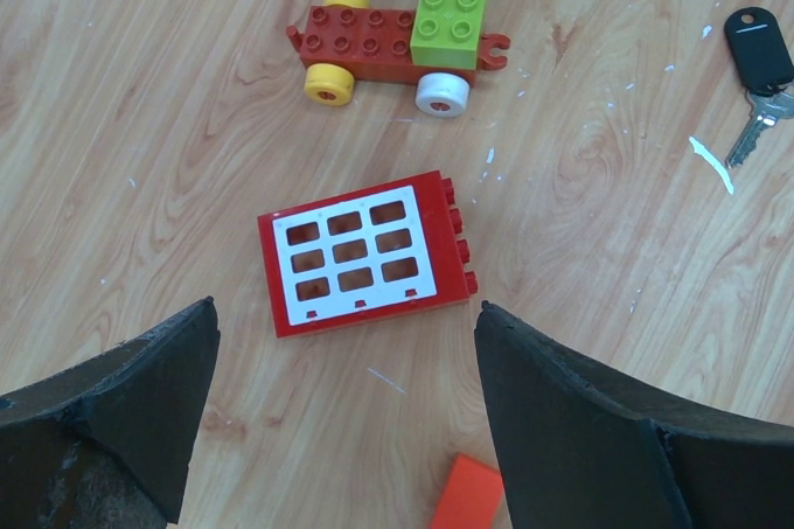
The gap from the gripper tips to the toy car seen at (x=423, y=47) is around 6 inches.
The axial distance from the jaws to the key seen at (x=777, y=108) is 5 inches.
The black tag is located 10 inches from the end effector's fingertips.
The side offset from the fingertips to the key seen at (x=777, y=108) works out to 8 inches to the right.
